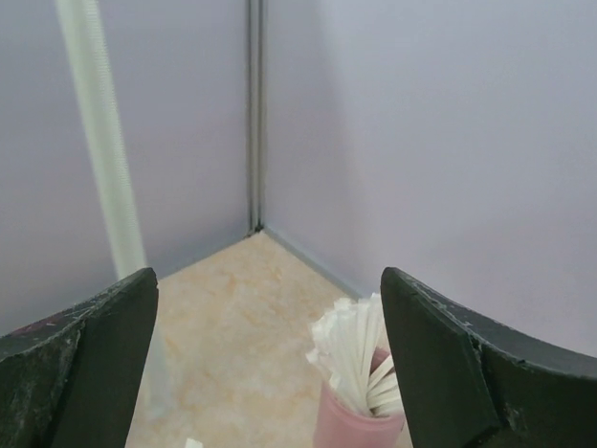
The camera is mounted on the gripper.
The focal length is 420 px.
I need to center on the unlidded paper cup @ (346, 429). Shift left or right? Use a full sentence.
Answer: Horizontally, the unlidded paper cup @ (346, 429) is offset from the gripper to the right.
tcp to the unlidded paper cup @ (346, 429) along the approach axis, how far
Use a full sentence.
Answer: Counting only the direction the gripper points, the unlidded paper cup @ (346, 429) is ahead of the jaw tips by 4.2cm.
